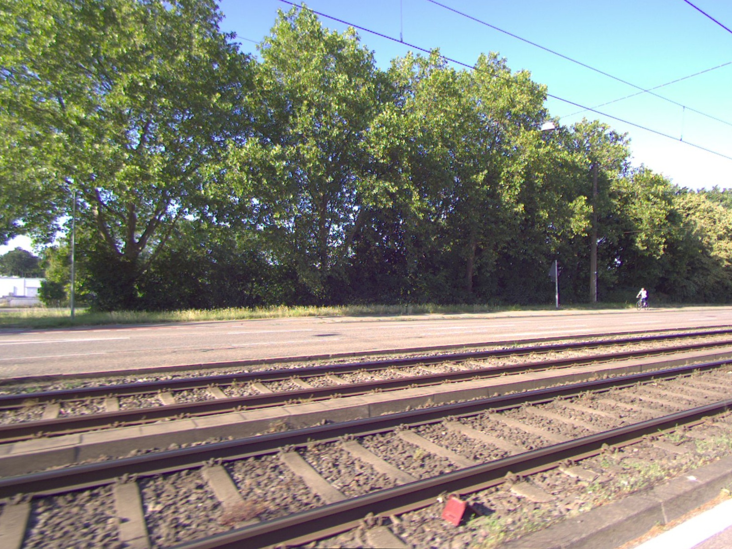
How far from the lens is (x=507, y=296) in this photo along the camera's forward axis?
36.4 meters

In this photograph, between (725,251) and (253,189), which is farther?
(725,251)

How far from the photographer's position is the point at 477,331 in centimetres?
1455

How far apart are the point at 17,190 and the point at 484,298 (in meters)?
30.4

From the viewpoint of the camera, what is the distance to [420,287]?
3326 cm

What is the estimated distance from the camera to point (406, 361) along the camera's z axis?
8.79 meters

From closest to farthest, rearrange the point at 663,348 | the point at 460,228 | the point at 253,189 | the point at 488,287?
1. the point at 663,348
2. the point at 253,189
3. the point at 488,287
4. the point at 460,228

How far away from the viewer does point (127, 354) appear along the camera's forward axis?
30.4 feet

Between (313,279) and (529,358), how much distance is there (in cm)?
2134

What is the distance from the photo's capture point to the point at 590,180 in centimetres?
3821

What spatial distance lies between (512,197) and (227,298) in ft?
64.1

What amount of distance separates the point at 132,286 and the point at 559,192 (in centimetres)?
3004

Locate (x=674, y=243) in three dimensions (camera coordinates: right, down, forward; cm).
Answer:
(2735, -266, 4064)

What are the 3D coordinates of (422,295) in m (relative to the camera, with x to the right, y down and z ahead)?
(3.98, 1.43, 32.24)

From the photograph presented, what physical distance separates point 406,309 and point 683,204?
43.2 meters

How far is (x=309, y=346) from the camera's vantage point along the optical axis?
34.9 ft

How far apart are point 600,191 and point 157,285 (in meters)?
32.1

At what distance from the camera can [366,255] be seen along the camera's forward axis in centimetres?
3235

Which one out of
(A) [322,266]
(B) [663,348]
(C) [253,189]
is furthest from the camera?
(A) [322,266]

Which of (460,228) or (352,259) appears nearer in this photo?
(352,259)

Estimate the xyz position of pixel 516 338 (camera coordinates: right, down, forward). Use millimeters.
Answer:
(3939, 1615, 11848)

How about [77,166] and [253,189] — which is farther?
[253,189]

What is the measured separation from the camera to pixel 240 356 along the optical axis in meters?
8.99
